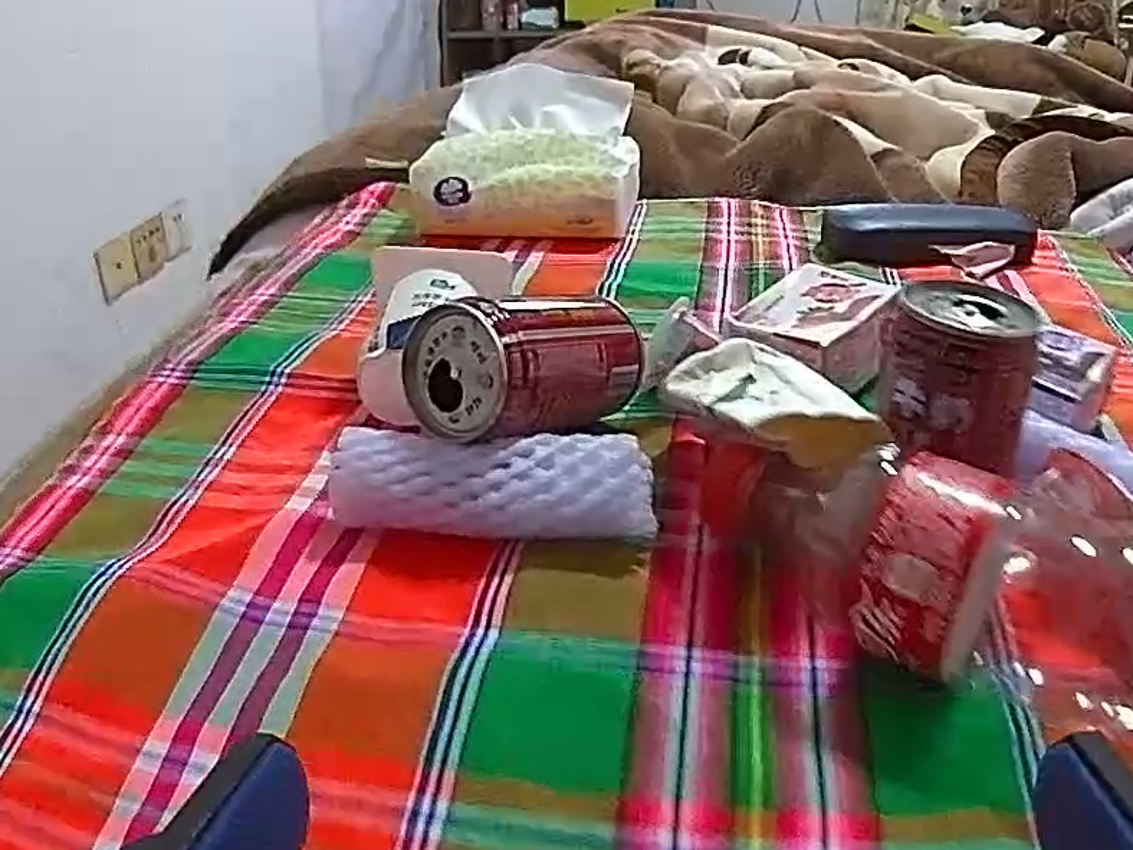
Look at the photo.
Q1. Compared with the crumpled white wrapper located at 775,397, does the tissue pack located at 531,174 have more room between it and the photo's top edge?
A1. no

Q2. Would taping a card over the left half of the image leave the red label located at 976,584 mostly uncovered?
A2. yes

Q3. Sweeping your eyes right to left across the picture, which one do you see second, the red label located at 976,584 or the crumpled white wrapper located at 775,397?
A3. the crumpled white wrapper

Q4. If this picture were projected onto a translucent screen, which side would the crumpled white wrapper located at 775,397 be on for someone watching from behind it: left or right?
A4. left

